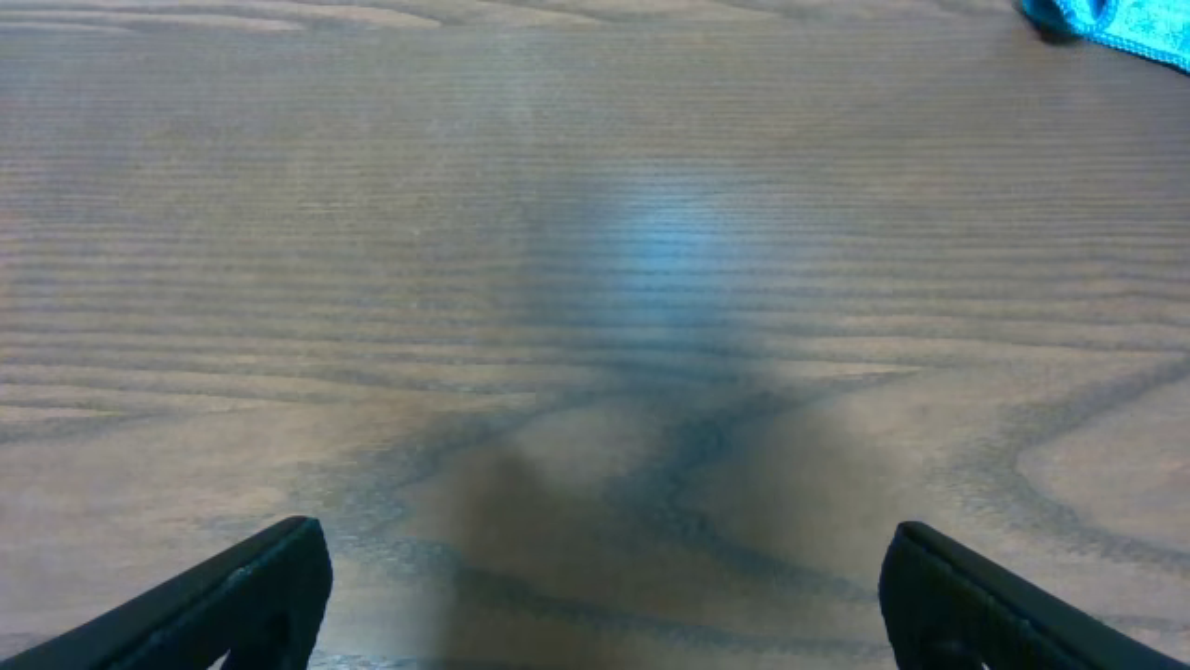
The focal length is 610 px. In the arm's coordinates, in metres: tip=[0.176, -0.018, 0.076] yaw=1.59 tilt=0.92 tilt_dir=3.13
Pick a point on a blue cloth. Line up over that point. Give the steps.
Blue cloth: pixel (1138, 30)
Where the gripper would land: (582, 587)
Offset right in the picture ≈ 0.252 m
Offset up in the picture ≈ 0.240 m
Picture right, in the arm's axes = (cos(yaw), sin(yaw)) = (cos(1.59), sin(1.59)) = (-0.019, 1.000)
Picture up, in the arm's axes = (-sin(yaw), cos(yaw)) = (-1.000, -0.019)
Move = offset right · picture right + offset up · picture up = 0.252 · (-0.019, 1.000) + 0.240 · (-1.000, -0.019) = (-0.245, 0.247) m
New position = tip + move = (0.176, -0.018) + (-0.245, 0.247) = (-0.069, 0.229) m
Distance to move = √((-0.245)² + 0.247²) = 0.348 m
Lined up before moving (within 0.02 m)? 0.348 ≥ 0.02, so no
